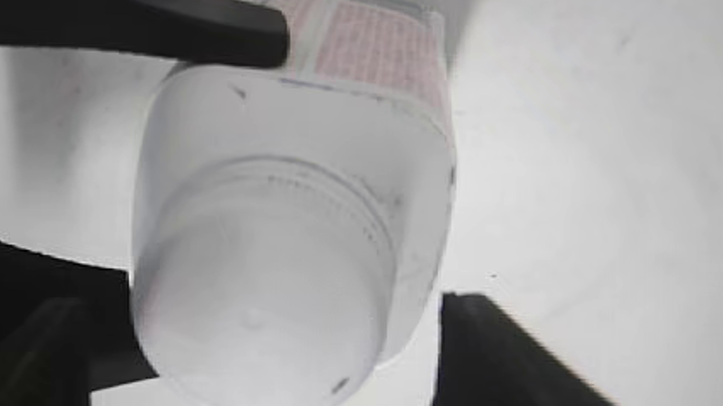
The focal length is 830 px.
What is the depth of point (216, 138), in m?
0.134
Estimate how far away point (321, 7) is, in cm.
19.0
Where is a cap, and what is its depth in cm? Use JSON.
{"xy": [260, 320], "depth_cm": 11.9}
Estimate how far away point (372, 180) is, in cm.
13.2
